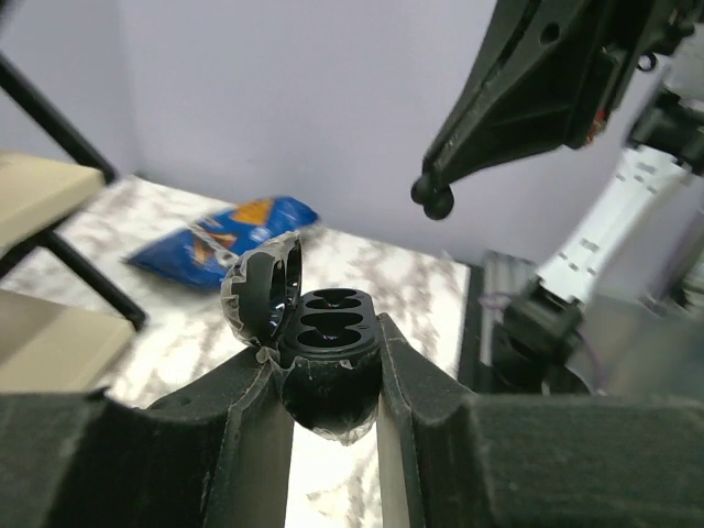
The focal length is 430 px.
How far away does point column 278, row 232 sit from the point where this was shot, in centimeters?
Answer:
About 69.0 centimeters.
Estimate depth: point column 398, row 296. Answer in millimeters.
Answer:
About 691 millimeters.
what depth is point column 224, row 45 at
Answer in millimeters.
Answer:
About 739 millimeters.
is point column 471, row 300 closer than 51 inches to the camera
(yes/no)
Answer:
Yes.
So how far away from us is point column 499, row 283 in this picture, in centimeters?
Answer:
About 75.5 centimeters.
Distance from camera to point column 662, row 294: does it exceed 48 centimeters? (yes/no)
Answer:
Yes.
